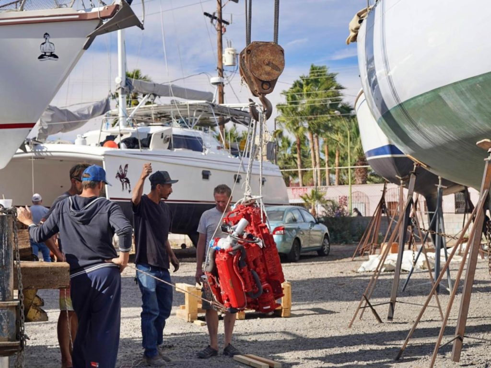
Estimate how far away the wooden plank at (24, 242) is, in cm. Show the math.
Endpoints: (21, 228), (27, 260)
Actual size ≈ 26.0 cm
Size in pixels = √((27 − 21)² + (260 − 228)²) = 33 px
Focal length ≈ 660 px
Distance = focal length × actual size / size in pixels = 660 × 26.0 / 33 = 520.0 cm
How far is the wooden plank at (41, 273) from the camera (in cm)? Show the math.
Endpoints: (13, 274), (69, 276)
Actual size ≈ 39.5 cm
Size in pixels = √((69 − 13)² + (276 − 274)²) = 56 px
Distance = focal length × actual size / size in pixels = 660 × 39.5 / 56 = 465.5 cm
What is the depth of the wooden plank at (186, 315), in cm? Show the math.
Endpoints: (175, 312), (197, 317)
Actual size ≈ 30.9 cm
Size in pixels = √((197 − 175)² + (317 − 312)²) = 23 px
Distance = focal length × actual size / size in pixels = 660 × 30.9 / 23 = 886.7 cm
